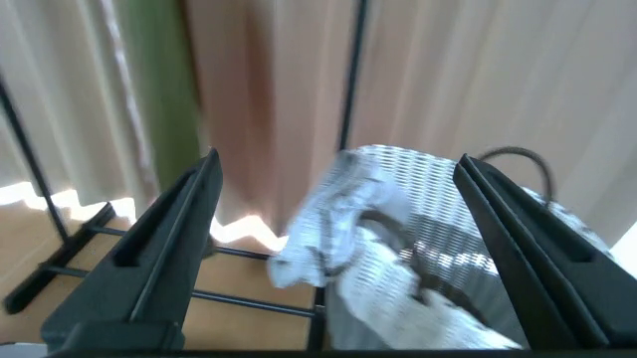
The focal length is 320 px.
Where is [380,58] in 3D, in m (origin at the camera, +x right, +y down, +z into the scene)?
(0.146, -0.282, 0.743)

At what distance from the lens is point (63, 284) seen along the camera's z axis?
83.1 cm

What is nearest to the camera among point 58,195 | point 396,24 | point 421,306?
point 421,306

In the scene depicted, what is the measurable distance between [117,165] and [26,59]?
0.326 metres

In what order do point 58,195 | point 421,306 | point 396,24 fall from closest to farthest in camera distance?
point 421,306, point 396,24, point 58,195

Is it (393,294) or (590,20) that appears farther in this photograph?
(590,20)

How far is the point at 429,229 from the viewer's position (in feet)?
2.501

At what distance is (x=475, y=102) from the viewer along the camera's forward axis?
32.35 inches

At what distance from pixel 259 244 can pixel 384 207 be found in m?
0.628

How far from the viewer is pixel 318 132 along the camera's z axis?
866mm

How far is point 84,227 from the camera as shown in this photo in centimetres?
97.2

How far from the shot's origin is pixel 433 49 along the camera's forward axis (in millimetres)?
734

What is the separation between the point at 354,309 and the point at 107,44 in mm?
781

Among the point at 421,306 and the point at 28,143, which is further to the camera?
the point at 28,143

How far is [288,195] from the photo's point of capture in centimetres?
101.8

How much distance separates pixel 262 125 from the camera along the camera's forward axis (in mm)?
860

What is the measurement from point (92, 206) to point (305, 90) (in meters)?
0.806

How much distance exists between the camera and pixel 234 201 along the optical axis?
102.1cm

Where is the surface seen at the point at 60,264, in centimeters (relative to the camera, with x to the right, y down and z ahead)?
(-70.9, 22.9, 88.4)

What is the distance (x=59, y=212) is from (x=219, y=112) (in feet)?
1.977

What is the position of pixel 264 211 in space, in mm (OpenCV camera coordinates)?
(-169, 98, 1036)

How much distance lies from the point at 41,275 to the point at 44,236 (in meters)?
0.161

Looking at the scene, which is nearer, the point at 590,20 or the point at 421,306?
the point at 421,306
